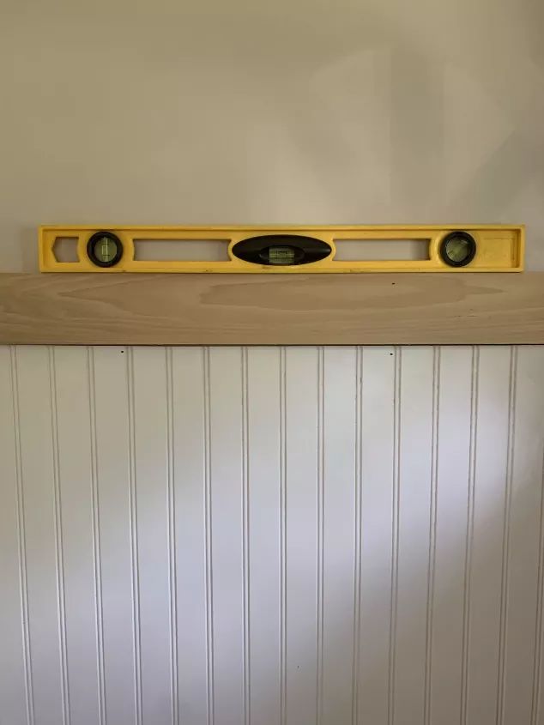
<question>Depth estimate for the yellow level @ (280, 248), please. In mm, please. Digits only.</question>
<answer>1122</answer>
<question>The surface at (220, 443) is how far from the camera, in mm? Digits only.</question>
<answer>1147</answer>
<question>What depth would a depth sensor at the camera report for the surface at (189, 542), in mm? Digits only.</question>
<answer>1159</answer>
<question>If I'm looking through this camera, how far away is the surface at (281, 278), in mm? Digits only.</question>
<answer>1120</answer>
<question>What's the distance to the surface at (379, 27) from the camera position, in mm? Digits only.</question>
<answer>1115</answer>
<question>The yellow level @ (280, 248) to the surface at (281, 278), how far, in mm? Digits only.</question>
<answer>38</answer>
